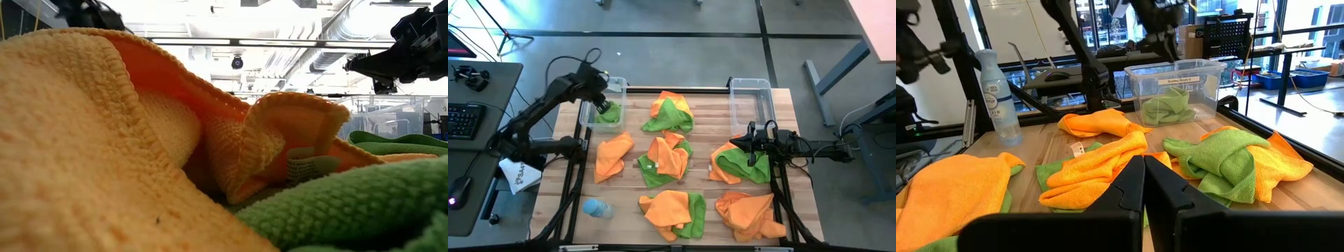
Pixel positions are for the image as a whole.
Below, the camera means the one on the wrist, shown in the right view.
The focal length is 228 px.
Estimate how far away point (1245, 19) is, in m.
2.243
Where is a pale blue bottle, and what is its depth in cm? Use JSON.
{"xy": [994, 91], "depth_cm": 53.3}
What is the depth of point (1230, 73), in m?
3.591
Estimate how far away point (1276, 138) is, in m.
0.456
